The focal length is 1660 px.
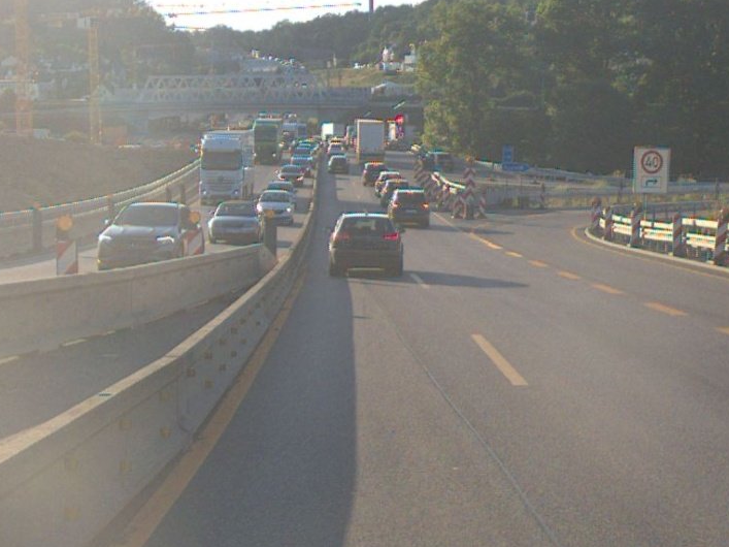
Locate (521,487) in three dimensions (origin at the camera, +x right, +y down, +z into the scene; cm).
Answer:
(93, 121, 988)

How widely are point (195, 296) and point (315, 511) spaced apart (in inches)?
743

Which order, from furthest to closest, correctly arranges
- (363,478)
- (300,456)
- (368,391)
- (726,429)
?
(368,391), (726,429), (300,456), (363,478)

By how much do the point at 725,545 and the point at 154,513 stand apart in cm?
304

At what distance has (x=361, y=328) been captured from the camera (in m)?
23.1

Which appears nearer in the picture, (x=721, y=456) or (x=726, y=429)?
(x=721, y=456)

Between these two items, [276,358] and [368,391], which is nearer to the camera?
[368,391]

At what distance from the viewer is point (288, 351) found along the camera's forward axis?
768 inches

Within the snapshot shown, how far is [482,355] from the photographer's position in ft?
63.3

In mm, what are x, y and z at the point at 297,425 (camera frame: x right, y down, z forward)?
(-506, 1105, 12792)

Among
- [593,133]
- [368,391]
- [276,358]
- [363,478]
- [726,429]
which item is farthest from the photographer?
[593,133]

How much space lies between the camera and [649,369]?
56.8 ft

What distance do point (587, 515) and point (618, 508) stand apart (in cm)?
28

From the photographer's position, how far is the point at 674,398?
14613mm

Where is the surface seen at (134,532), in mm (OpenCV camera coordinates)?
(-1147, 1233, 8427)

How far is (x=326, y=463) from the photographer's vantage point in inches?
426

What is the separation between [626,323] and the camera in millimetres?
24197

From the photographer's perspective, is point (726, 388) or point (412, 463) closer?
point (412, 463)

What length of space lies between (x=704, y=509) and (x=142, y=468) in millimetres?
3160

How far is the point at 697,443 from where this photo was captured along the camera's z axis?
38.6 ft

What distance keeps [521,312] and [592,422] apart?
45.3 feet

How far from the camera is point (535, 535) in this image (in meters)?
8.41

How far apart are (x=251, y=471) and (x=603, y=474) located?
2196 millimetres
